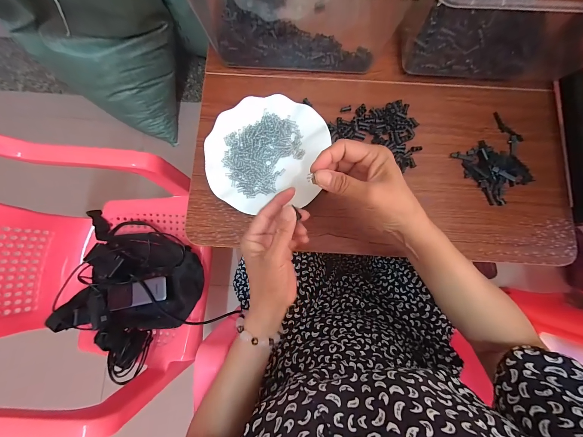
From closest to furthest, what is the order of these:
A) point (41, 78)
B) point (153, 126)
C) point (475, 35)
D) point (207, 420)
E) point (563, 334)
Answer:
point (207, 420)
point (475, 35)
point (563, 334)
point (153, 126)
point (41, 78)

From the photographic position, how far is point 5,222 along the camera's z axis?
0.47 meters

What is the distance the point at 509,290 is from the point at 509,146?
0.69m

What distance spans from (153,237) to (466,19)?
2.348ft

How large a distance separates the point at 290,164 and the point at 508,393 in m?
0.36

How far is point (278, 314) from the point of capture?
0.29 m

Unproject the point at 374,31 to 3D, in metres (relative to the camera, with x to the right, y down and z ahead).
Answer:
(0.141, -0.317, 0.419)

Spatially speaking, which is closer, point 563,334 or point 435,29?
point 435,29

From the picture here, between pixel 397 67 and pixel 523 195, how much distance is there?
284mm

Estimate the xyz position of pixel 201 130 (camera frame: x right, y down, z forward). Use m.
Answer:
(-0.142, -0.139, 0.391)

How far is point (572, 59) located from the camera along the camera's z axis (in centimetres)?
46.2

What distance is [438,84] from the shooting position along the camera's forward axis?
41.2 centimetres

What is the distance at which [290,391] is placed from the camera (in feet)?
0.78

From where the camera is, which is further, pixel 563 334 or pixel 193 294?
pixel 563 334

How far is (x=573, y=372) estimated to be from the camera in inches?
9.23

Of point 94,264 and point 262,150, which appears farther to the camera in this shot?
point 94,264

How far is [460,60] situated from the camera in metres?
0.38

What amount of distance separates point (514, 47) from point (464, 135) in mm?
178

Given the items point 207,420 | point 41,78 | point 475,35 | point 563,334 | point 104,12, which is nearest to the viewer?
point 207,420

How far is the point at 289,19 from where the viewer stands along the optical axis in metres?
0.42

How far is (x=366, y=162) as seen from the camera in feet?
0.85

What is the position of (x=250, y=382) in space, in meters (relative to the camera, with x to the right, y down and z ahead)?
(-0.050, 0.197, 0.297)

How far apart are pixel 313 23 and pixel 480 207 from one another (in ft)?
1.35
